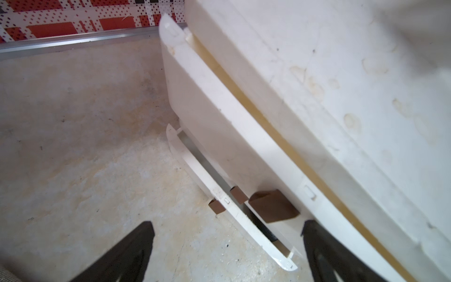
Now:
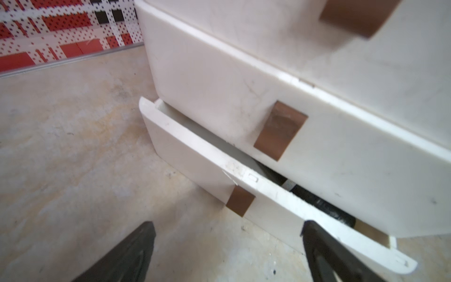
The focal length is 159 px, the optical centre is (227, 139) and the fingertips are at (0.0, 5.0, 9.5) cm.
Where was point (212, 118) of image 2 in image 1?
[212, 160]
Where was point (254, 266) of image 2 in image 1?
[216, 239]
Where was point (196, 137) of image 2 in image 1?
[199, 165]
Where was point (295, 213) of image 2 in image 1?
[243, 227]
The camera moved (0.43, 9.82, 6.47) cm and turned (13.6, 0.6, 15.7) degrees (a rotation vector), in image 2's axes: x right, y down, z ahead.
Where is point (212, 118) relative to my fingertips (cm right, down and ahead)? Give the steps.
In image 1: (212, 160)
Lens distortion: small
Corrected for the turn = (212, 160) rotated by (-13.6, -0.6, -15.7) degrees = (221, 204)
Parallax in y = 204 - 118 = 86 px
Pixels from centre = 204 - 139 = 65 px
Depth = (focal length · move down - pixels from centre · move ahead) / parallax = (159 · 9.82 - 65 · 6.47) / 86 = (1561.38 - 420.55) / 86 = 1140.83 / 86 = 13.3 cm
Right of the camera = (x - centre x) · depth / focal length = (212 - 227) · 13.3 / 159 = -1.3 cm
Down from the camera = (y - centre y) · depth / focal length = (118 - 139) · 13.3 / 159 = -1.8 cm
Offset = (right, down, depth) - fingertips = (-1.3, -1.8, 13.3) - (0.0, 5.0, 9.5) = (-1.3, -6.8, 3.8) cm
Between the fingers? no
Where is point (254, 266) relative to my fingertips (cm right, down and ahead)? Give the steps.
In image 1: (216, 239)
Lens distortion: small, but non-square pixels can throw off triangulation
Estimated depth ≈ 16.3 cm
Right of the camera ≈ 2.7 cm
Down from the camera ≈ 12.2 cm
Offset = (right, down, depth) - fingertips = (2.7, 12.2, 16.3) - (0.0, 5.0, 9.5) = (2.7, 7.2, 6.8) cm
Between the fingers? no
